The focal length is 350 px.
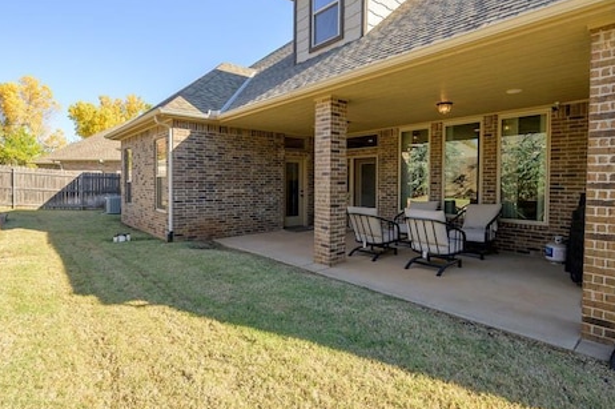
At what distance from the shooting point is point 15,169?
15.9 m

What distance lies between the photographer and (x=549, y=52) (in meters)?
3.95

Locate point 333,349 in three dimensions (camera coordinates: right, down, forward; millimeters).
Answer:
(230, 1278, 3137)

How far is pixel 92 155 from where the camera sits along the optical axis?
2239 cm

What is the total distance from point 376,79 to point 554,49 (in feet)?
6.87

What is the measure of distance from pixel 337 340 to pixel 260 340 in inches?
28.4

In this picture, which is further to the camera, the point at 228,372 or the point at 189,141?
the point at 189,141

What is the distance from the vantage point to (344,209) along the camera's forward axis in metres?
5.96

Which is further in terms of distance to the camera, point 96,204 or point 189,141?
point 96,204

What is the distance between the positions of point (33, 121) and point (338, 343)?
144 feet

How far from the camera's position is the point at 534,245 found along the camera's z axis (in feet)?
23.0

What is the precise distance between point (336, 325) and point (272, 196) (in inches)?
256

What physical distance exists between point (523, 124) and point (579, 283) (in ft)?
11.6

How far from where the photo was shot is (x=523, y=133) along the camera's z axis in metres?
7.11

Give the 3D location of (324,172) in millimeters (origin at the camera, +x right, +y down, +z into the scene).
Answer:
(286, -562, 5951)

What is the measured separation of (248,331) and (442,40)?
3.79 meters

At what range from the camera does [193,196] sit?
8.31 metres

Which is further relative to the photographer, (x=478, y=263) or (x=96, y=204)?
(x=96, y=204)

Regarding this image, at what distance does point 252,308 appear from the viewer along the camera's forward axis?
13.4 feet

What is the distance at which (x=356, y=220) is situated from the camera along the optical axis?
6.54 meters

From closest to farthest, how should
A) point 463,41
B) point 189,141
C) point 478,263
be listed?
point 463,41
point 478,263
point 189,141

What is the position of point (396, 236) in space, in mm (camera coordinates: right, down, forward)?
(1718, 604, 6775)

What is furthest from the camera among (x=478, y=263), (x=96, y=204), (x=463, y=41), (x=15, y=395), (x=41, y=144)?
(x=41, y=144)
